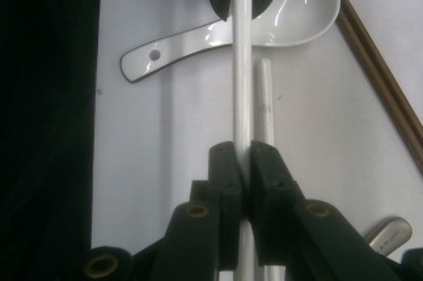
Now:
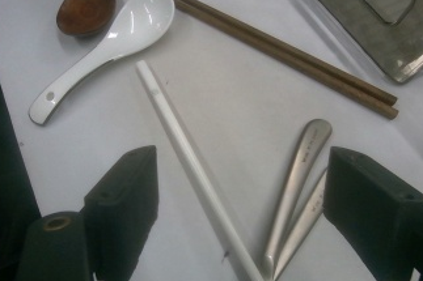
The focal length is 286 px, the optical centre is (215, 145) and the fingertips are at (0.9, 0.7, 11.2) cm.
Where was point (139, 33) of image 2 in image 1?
[282, 28]
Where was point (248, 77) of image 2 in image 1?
[361, 136]
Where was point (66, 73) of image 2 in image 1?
[183, 37]
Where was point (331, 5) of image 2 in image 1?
out of view
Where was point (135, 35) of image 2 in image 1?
[277, 28]
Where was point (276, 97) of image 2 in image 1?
[377, 173]
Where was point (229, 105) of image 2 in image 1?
[329, 158]
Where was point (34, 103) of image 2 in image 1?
[132, 53]
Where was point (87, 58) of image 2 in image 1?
[213, 28]
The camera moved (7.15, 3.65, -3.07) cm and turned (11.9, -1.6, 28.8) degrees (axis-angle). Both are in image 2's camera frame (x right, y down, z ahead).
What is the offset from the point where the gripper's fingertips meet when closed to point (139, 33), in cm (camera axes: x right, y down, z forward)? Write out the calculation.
Match in image 1: (282, 28)
Lens distortion: small
With the camera's turn undone = (282, 28) rotated by (-11.9, 1.6, -28.8) degrees = (239, 72)
Disparity in x = 239 - 139 = 100 px
Pixels from centre = 239 - 215 = 24 px
Depth = (focal length · move right - pixels from centre · move ahead) / disparity = (286 · 7.15 - 24 · (-3.07)) / 100 = (2044.9 - (-73.68)) / 100 = 2118.58 / 100 = 21.2 cm
Right of the camera ≈ -5.7 cm
Down from the camera ≈ -8.4 cm
From the fingertips = (right, down, depth) - fingertips = (-5.7, -8.4, 21.2) - (0.9, 0.7, 11.2) = (-6.6, -9.1, 10.0) cm
If I closed now, would that point be between the fingertips? no
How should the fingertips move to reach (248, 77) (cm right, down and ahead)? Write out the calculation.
Match in image 1: (361, 136)
Lens distortion: small
With the camera's turn undone = (361, 136) rotated by (-11.9, 1.6, -28.8) degrees = (361, 122)
Disparity in x = 361 - 248 = 113 px
Pixels from centre = 361 - 215 = 146 px
Depth = (focal length · move right - pixels from centre · move ahead) / disparity = (286 · 7.15 - 146 · (-3.07)) / 113 = (2044.9 - (-448.22)) / 113 = 2493.12 / 113 = 22.1 cm
Right of the camera = (x - centre x) · depth / focal length = (248 - 215) · 22.1 / 286 = 2.6 cm
Down from the camera = (y - centre y) · depth / focal length = (77 - 145) · 22.1 / 286 = -5.3 cm
From the fingertips = (right, down, depth) - fingertips = (2.6, -5.3, 22.1) - (0.9, 0.7, 11.2) = (1.7, -6.0, 10.9) cm
If I closed now, would that point be between the fingertips? no
